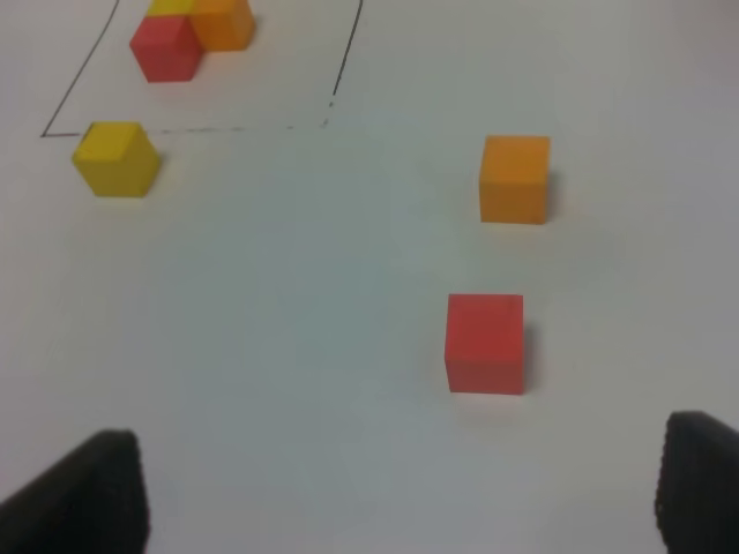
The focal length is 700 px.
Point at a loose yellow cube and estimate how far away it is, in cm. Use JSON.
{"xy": [116, 158], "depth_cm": 49.9}
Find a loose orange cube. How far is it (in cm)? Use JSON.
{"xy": [515, 178], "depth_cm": 42.9}
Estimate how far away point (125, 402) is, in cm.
42.0
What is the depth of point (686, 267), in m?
0.421
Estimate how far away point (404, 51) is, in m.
0.589
